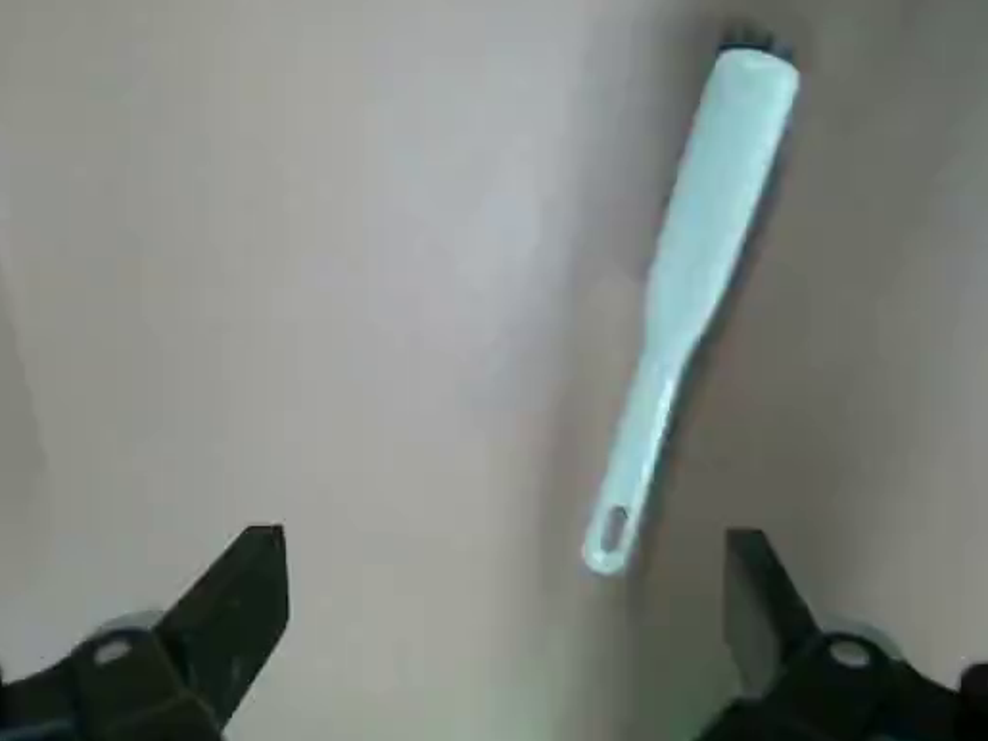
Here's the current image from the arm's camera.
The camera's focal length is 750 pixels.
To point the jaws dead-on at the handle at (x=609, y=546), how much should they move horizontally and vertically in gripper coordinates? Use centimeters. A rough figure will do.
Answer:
right: 4, down: 11
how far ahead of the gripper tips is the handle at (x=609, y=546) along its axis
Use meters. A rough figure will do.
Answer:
0.23
